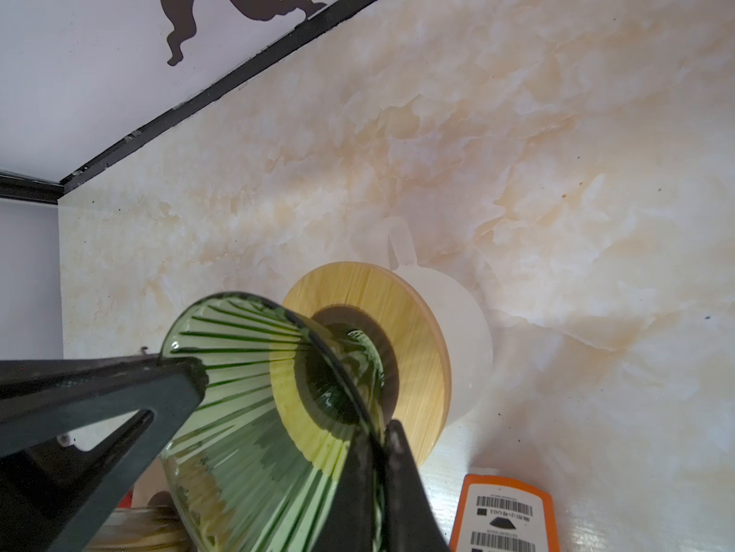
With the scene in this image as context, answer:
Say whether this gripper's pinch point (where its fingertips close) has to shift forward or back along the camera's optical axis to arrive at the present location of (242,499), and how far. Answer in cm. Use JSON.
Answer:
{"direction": "forward", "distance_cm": 3.3}

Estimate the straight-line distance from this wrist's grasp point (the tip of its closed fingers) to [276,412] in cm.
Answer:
6.6

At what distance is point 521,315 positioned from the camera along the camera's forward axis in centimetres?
19.9

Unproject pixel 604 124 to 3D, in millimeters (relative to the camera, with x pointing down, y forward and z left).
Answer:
(-84, 174, -140)

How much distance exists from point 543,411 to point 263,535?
0.167 metres

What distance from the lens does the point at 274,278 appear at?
31.0 cm

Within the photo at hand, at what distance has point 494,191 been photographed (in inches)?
8.09

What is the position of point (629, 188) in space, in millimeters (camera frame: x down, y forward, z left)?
(-47, 169, -150)

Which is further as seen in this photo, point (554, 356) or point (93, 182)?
point (93, 182)

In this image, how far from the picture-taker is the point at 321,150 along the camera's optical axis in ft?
0.912

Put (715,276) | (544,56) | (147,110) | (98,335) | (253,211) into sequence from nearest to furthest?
(715,276) < (544,56) < (253,211) < (147,110) < (98,335)

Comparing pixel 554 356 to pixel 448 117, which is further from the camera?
pixel 448 117

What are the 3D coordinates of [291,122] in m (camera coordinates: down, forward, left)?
(-0.139, 0.295, 0.073)

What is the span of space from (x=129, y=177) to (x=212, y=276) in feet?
0.752

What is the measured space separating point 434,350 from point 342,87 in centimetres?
23.4

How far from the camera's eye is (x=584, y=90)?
17.8 centimetres

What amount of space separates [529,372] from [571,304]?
0.048 meters

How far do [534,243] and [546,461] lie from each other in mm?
129

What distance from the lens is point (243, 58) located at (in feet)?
1.138

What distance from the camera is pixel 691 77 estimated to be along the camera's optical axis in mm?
154

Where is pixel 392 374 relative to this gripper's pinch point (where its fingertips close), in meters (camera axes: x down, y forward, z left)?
(-0.006, 0.041, -0.009)

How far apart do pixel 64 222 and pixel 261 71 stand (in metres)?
0.500

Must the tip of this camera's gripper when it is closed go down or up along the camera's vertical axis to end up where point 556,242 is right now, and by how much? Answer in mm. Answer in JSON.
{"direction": "up", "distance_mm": 66}

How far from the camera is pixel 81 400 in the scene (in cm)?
9.9

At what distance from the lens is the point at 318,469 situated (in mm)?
140

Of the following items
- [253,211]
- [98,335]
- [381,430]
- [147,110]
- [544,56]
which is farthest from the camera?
[98,335]
